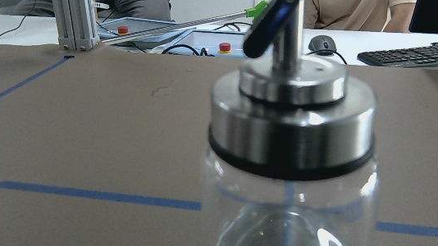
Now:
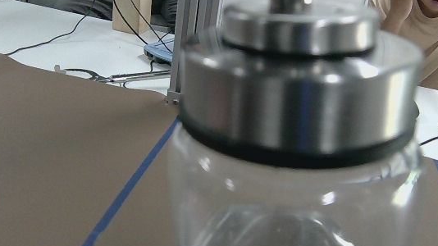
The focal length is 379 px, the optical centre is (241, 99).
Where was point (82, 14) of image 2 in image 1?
[37, 16]
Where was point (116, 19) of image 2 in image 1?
hidden
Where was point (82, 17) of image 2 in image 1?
[35, 18]
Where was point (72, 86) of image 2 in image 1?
out of view
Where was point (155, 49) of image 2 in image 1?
hidden
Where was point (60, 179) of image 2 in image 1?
out of view
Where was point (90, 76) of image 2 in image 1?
hidden
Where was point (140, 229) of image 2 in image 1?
out of view
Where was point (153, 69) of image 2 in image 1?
hidden
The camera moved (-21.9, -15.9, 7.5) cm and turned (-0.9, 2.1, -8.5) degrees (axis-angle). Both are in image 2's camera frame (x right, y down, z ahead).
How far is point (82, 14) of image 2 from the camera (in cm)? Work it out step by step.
Same point in image 1: (37, 16)
Lens distortion: small
Without the rotation = (37, 16) rotated by (0.9, -2.1, 8.5) degrees = (33, -23)
Disparity in x = 33 - 82 = -49 px
Pixels from centre = 33 - 241 = -208 px
Depth = (focal length * move right - pixels from centre * move ahead) / disparity = (379 * (-21.9) - (-208) * 7.5) / (-49) = (-8300.1 - (-1560)) / (-49) = -6740.1 / (-49) = 137.6 cm
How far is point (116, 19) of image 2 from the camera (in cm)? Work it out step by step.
Same point in image 1: hidden, so can't triangulate
Depth by eye ≈ 125.2 cm
